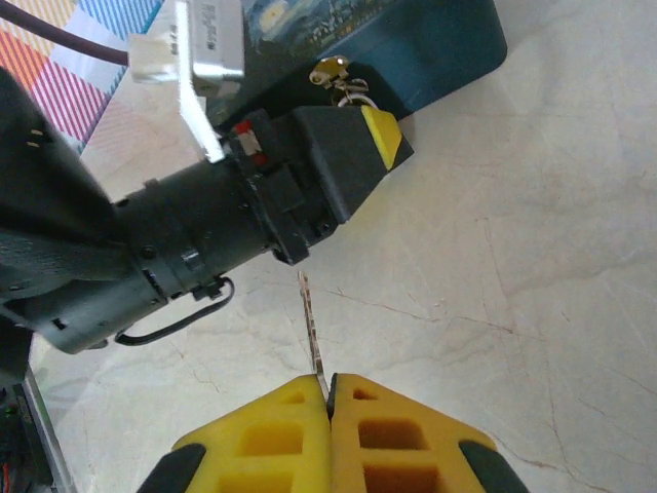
From the lens, the spot at column 376, row 75 is about 222 mm away.
Straight-line distance, the spot at column 69, row 90 to the spot at column 240, row 90: 530 mm.
In this image, the depth of the spot at column 69, row 90 is roughly 617 mm.
The spot at column 237, row 272 lies at a distance from the spot at column 486, row 212 of about 181 mm.
The distance between the camera and the spot at column 240, row 90 comes out to 241 mm.
From the lens, the spot at column 237, row 272 is about 304 mm away.
